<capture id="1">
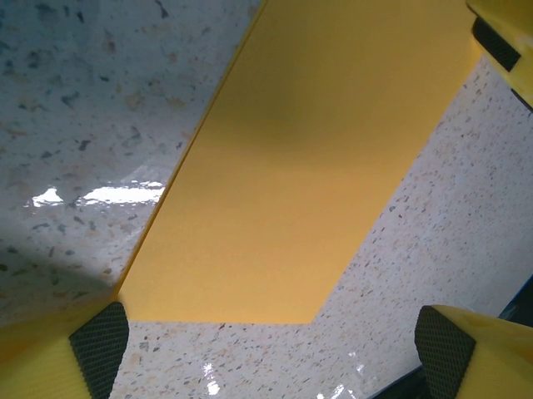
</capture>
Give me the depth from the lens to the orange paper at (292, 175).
10.7 centimetres

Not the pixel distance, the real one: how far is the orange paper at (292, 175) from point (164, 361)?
8.4 centimetres

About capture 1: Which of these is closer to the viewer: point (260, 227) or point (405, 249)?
Point (260, 227)

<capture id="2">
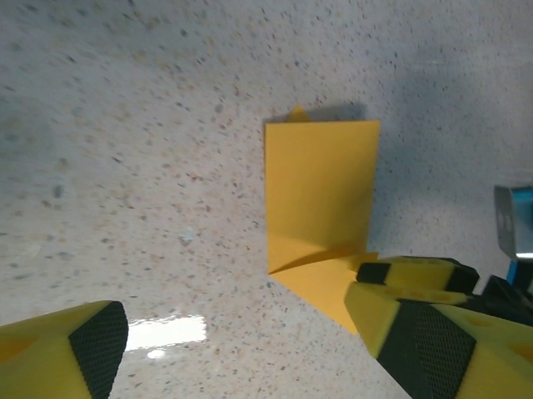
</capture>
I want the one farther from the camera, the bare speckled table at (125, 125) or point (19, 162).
The bare speckled table at (125, 125)

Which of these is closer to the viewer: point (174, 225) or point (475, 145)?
Point (174, 225)

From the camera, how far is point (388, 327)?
16.7 centimetres

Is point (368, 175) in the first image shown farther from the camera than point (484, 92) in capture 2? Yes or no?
No

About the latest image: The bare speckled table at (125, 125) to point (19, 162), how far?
4.3 centimetres

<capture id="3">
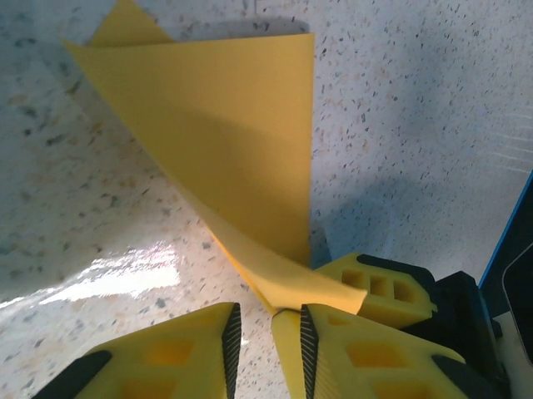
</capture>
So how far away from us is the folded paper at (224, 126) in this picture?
10.6 centimetres

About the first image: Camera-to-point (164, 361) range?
12.1 centimetres

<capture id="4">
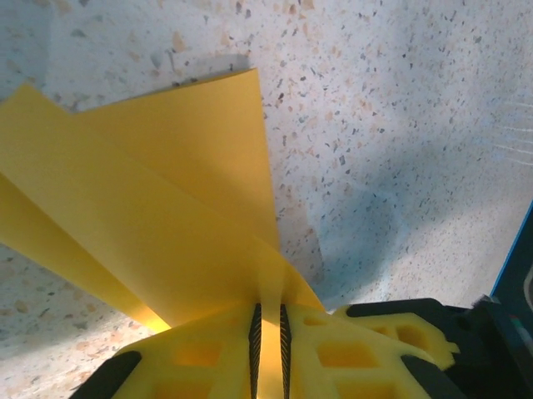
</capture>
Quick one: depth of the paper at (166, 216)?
9.1 centimetres

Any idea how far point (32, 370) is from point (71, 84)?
7.1 centimetres

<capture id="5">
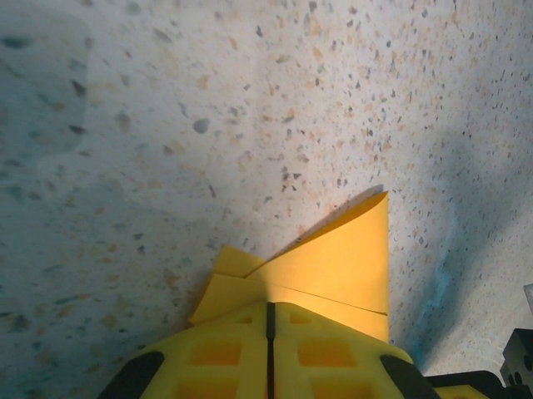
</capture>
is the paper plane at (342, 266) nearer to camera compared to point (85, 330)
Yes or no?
No

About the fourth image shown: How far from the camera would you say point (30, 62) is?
6.0 centimetres

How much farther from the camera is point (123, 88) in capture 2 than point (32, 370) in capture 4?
6.2 centimetres

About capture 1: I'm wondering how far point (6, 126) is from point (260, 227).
7.3 centimetres

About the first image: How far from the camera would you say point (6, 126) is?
6.0 centimetres

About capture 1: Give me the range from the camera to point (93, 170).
7.3 centimetres

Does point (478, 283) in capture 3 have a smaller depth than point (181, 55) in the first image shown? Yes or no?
No

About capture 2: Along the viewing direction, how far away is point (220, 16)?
16.4 centimetres

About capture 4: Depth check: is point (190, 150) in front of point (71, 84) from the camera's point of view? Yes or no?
No

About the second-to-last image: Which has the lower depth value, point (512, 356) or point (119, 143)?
Point (119, 143)

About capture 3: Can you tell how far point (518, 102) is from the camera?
32.1 centimetres

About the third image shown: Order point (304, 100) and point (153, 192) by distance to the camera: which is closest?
Point (153, 192)

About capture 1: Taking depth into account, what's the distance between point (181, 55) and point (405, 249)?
16.5 centimetres

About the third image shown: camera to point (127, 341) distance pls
6.8 centimetres

